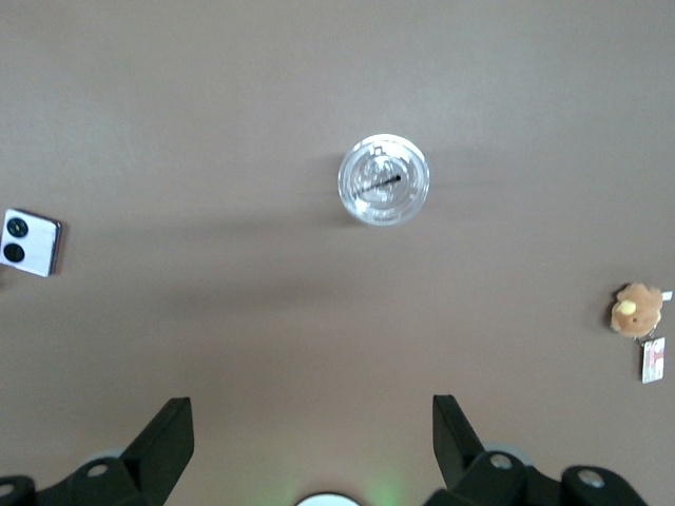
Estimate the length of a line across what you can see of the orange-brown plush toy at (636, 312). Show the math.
True size: about 7.7 cm
Edges: (629, 336), (645, 286)
Apparent size = sqrt((645 - 629)^2 + (336 - 286)^2) = 52 px
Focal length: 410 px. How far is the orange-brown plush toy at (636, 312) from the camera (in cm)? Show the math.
Depth = focal length * true size / apparent size = 410 * 7.7 / 52 = 60.7 cm
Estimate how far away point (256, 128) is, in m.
0.57
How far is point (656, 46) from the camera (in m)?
0.53
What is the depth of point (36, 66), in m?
0.56
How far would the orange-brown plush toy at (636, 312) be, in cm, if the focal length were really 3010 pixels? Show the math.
Depth = focal length * true size / apparent size = 3010 * 7.7 / 52 = 445.7 cm
